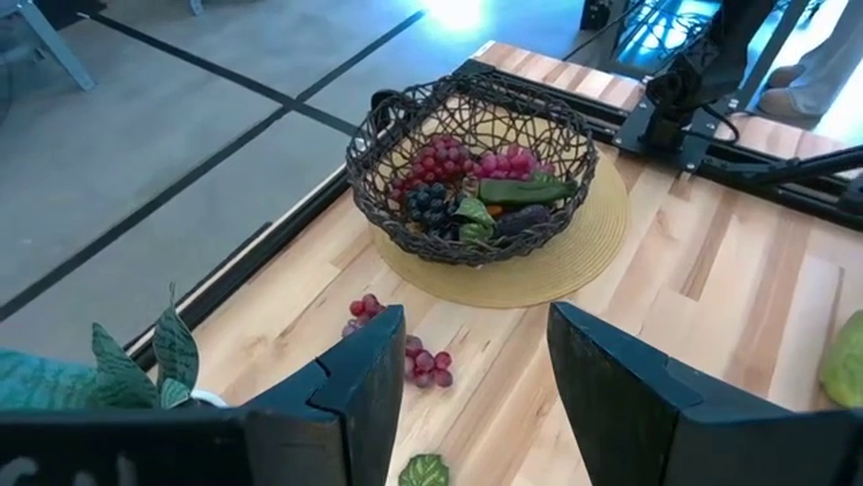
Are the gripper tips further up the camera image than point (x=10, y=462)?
Yes.
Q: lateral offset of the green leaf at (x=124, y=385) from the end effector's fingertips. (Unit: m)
From here, 0.236 m left.
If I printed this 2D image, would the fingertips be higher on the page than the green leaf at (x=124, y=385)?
Yes.
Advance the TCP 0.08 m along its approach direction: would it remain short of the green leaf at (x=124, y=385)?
Yes
